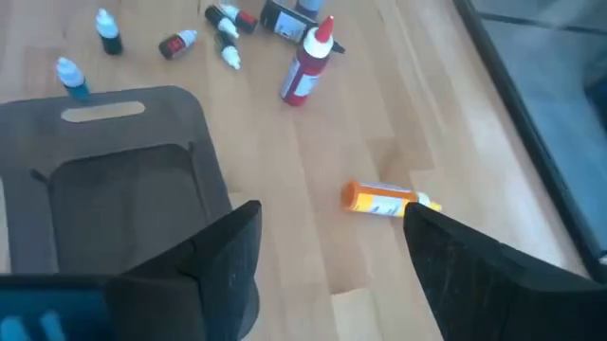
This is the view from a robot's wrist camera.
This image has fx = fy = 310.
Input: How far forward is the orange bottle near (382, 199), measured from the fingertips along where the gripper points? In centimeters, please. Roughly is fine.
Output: 20 cm
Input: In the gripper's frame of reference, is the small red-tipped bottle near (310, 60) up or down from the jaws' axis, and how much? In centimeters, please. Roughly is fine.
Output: up: 5 cm
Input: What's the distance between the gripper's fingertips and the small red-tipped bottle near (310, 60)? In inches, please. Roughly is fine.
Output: 9 in
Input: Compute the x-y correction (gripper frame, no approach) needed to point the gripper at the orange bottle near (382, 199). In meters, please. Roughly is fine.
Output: right: 0.07 m, down: 0.09 m
